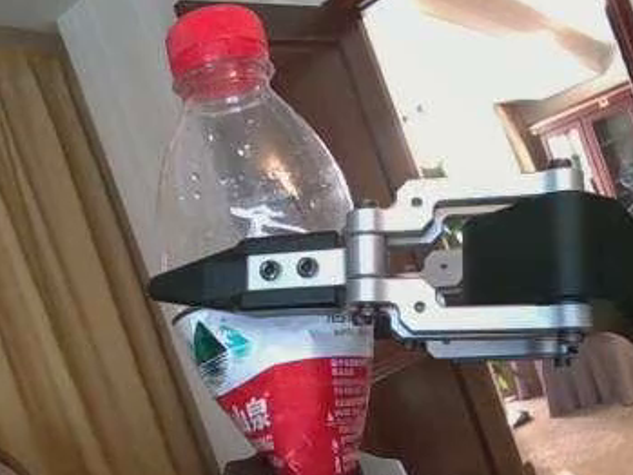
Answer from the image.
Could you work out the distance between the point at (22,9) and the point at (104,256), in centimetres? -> 92.3 centimetres.
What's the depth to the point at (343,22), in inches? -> 103.7 inches.
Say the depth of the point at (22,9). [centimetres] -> 230.2 centimetres.
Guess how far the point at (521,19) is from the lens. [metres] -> 2.445 metres.
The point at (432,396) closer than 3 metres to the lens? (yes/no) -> Yes.
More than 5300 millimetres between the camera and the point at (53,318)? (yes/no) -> No.
